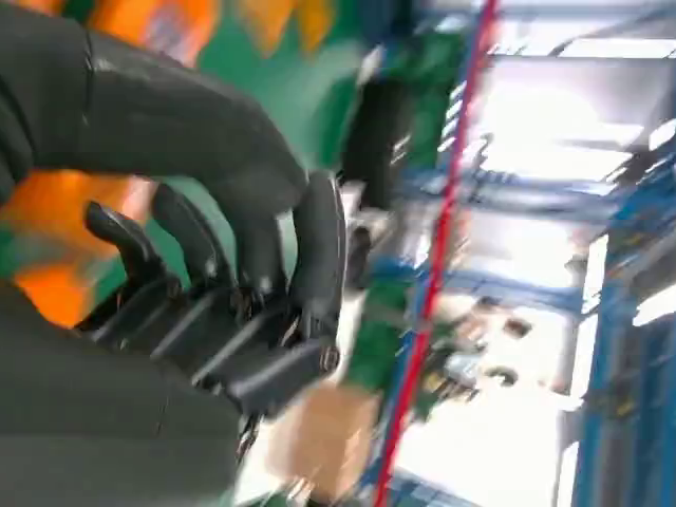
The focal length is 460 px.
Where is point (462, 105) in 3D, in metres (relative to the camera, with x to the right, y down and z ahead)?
(0.648, -0.781, 2.447)

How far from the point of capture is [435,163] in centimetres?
249.5

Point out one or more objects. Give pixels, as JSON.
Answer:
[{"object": "orange bottle", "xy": [58, 202]}]

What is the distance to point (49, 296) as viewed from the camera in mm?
282

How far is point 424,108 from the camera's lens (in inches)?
100.25

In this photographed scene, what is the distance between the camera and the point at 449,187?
239.0cm

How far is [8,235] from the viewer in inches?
11.29

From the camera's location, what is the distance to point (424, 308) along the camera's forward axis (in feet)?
7.369

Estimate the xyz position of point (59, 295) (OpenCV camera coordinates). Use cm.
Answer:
(-18.3, 2.7, 28.8)

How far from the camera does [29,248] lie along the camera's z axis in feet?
0.976

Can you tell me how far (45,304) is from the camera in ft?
0.914
